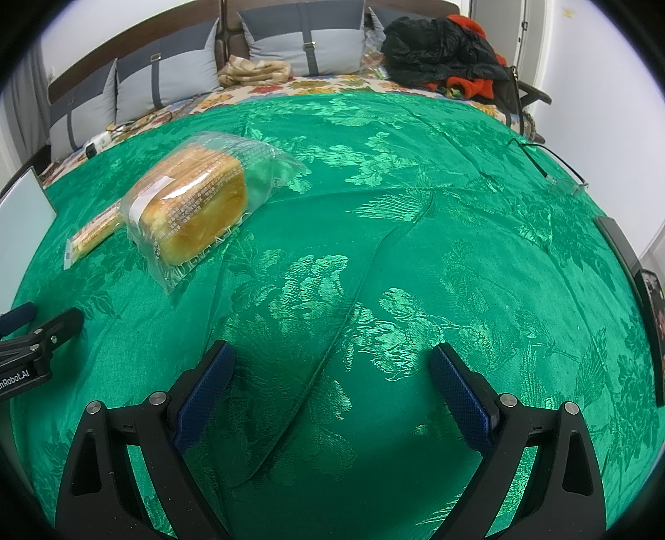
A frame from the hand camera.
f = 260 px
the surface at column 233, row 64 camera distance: 0.751 metres.
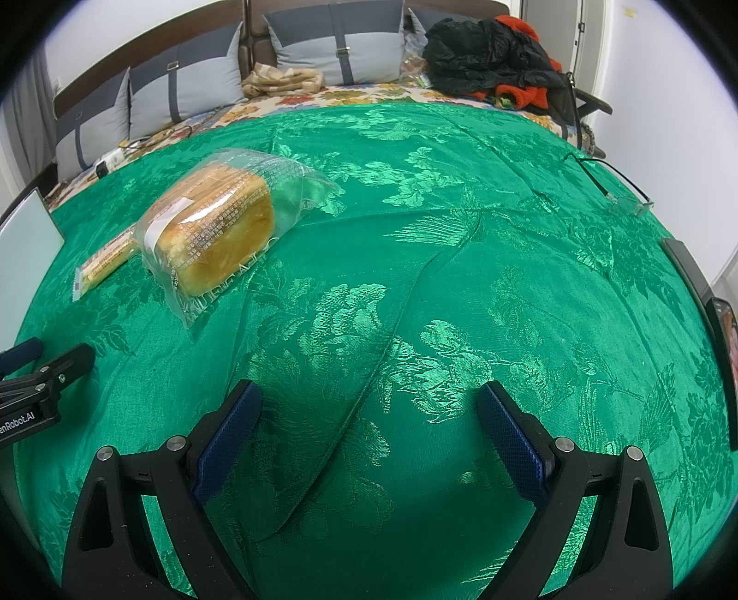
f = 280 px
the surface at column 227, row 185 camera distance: 0.131 metres.
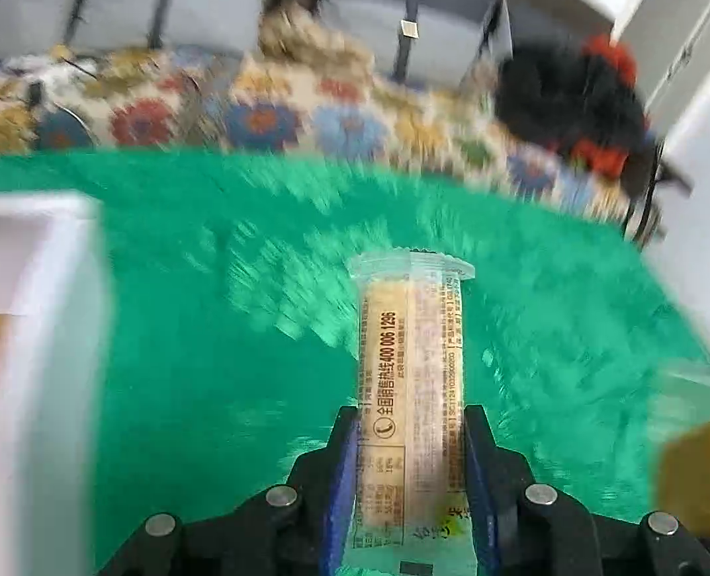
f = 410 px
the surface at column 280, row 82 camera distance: 0.867 metres.
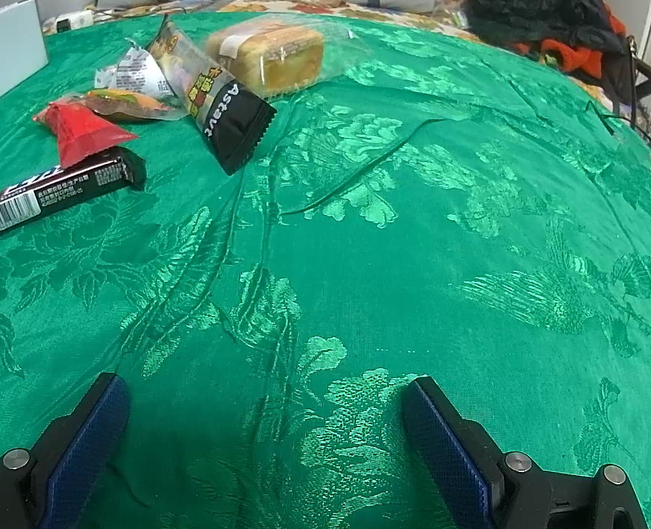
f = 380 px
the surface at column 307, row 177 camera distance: 0.196 metres.
